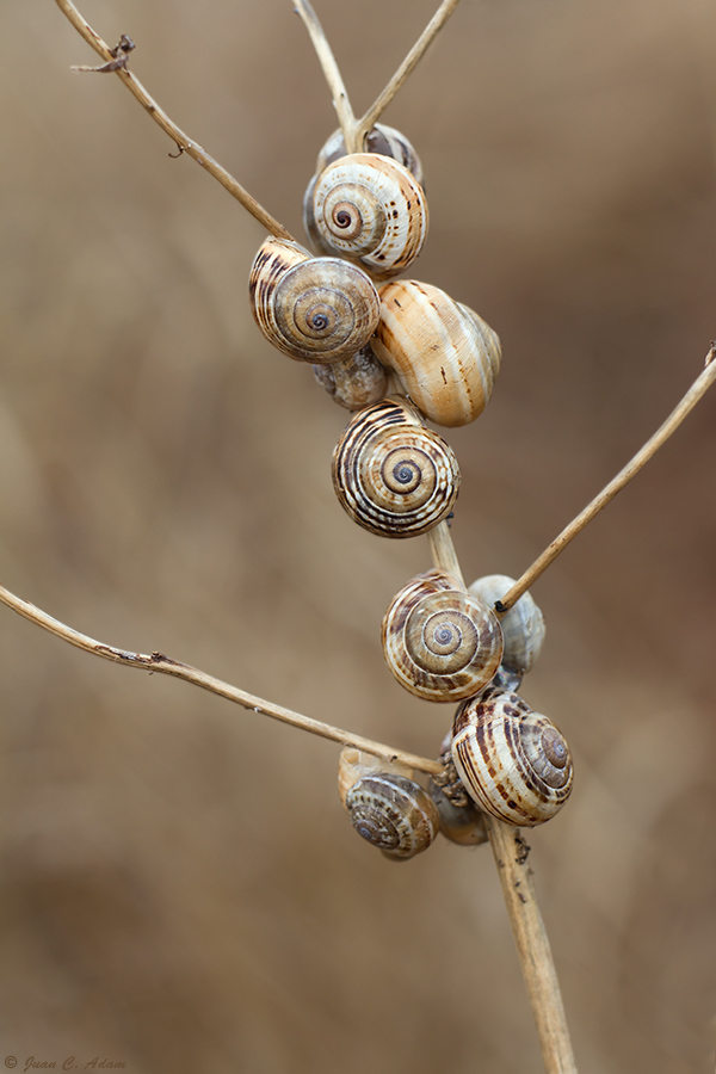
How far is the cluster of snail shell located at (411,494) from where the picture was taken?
Around 11.0 centimeters.
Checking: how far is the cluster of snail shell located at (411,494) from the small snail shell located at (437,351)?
About 1.7 centimeters.
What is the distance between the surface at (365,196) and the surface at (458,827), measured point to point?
Just about 7.8 centimeters.
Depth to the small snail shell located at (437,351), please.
Somewhere near 11.2 centimeters.
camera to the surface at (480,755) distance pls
The depth is 10.9 centimeters.
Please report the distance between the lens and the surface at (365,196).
It's 11.0 centimeters away.
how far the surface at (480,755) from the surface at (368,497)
3.1 centimeters
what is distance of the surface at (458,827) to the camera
Looks like 12.6 centimeters.
